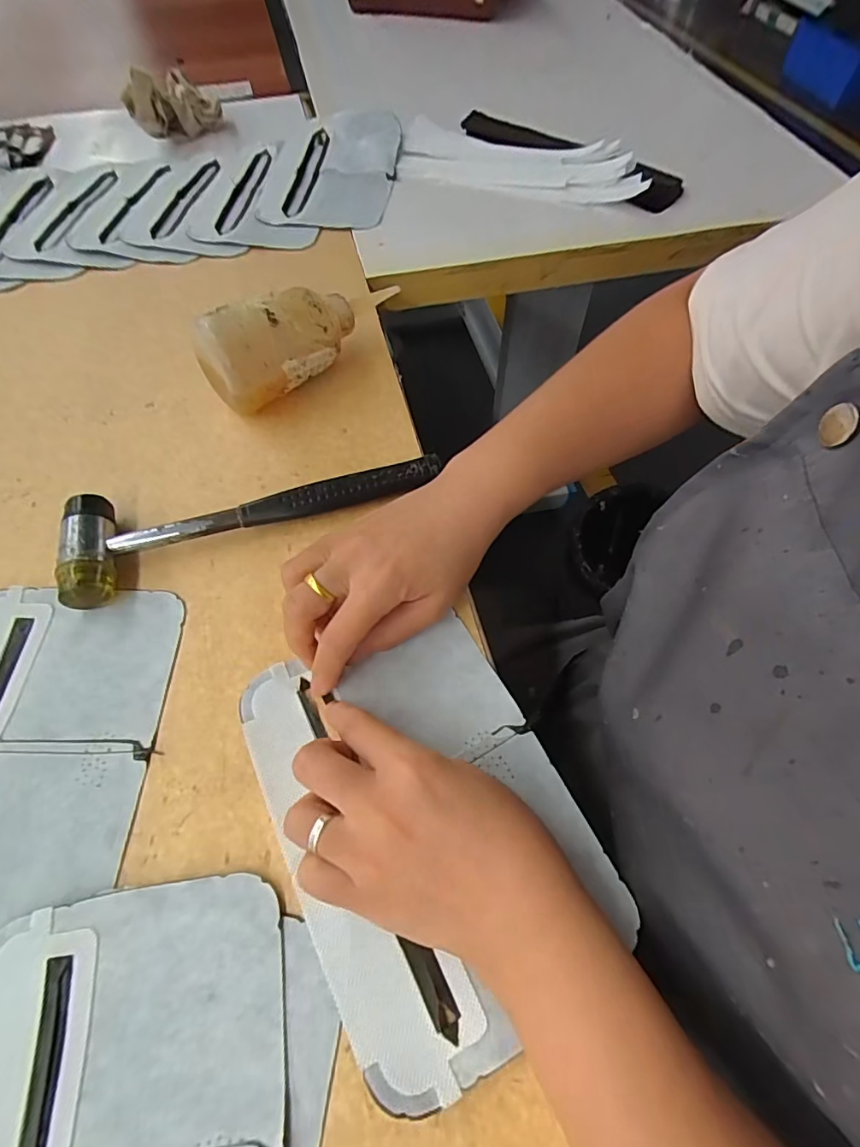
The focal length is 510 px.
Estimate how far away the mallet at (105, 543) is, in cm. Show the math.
Opposite edges: (58, 592), (435, 455)
Physical size ≈ 25.8 cm
Size in the image = sqrt((435 - 58)^2 + (592 - 455)^2) = 401 px
Distance = focal length * physical size / size in the image = 510 * 25.8 / 401 = 32.8 cm
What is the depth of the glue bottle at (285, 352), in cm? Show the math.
Opposite edges: (209, 384), (345, 298)
Physical size ≈ 12.2 cm
Size in the image = sqrt((345 - 209)^2 + (384 - 298)^2) = 161 px
Distance = focal length * physical size / size in the image = 510 * 12.2 / 161 = 38.6 cm
